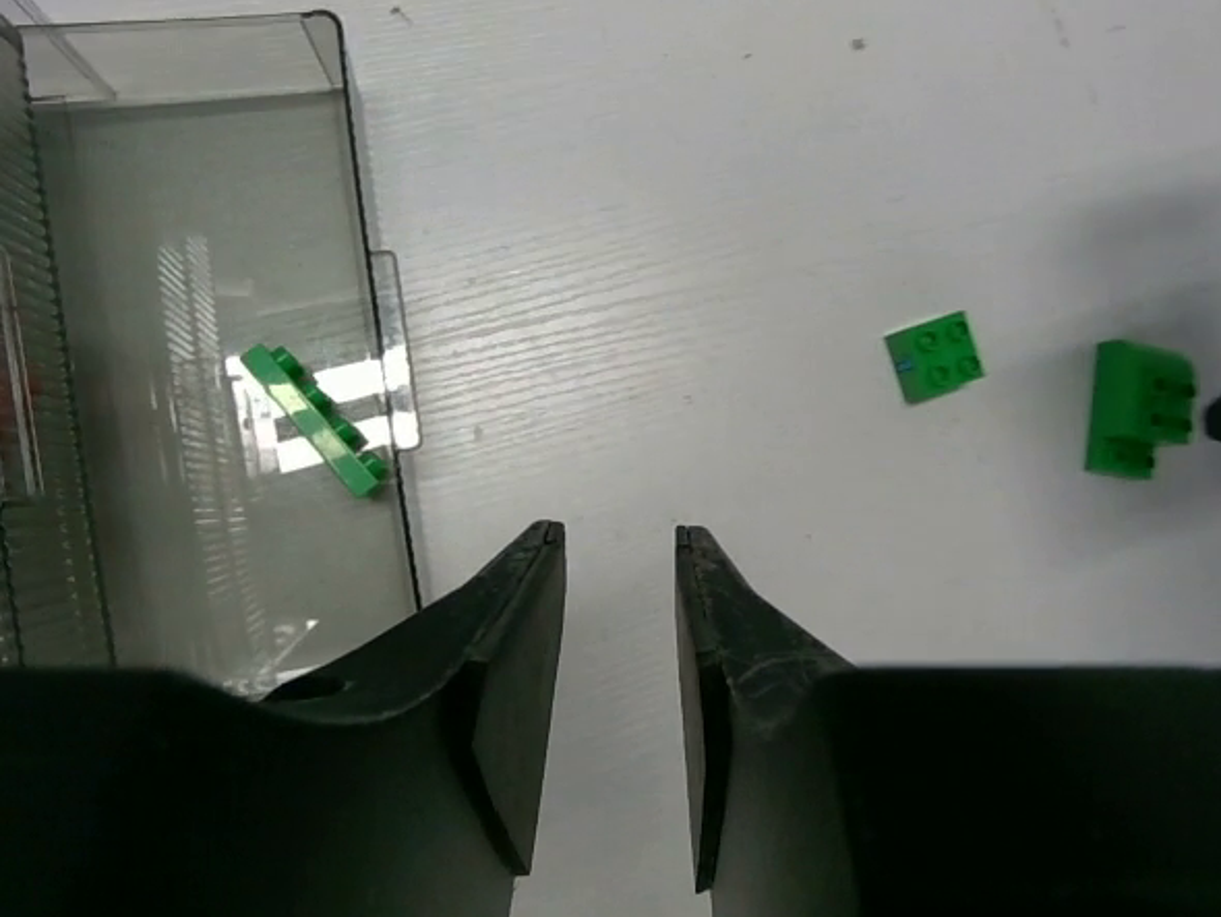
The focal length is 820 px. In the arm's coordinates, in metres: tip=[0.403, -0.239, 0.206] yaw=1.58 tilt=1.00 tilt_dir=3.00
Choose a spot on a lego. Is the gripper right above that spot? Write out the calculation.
Lego: at (338, 441)
Where the gripper would land: (530, 534)
Offset right in the image: about -0.075 m
Offset up in the image: about 0.035 m
Image right, in the arm's axes = (cos(yaw), sin(yaw)) = (cos(1.58), sin(1.58)) = (-0.009, 1.000)
Image up, in the arm's axes = (-sin(yaw), cos(yaw)) = (-1.000, -0.009)
Move = offset right * image right + offset up * image up = -0.075 * (-0.009, 1.000) + 0.035 * (-1.000, -0.009) = (-0.034, -0.075) m
Goal = tip + move = (0.403, -0.239) + (-0.034, -0.075) = (0.369, -0.314) m
Length of the move = sqrt((-0.034)^2 + (-0.075)^2) = 0.082 m
Lined up (within 0.02 m)? 0.082 >= 0.02, so no
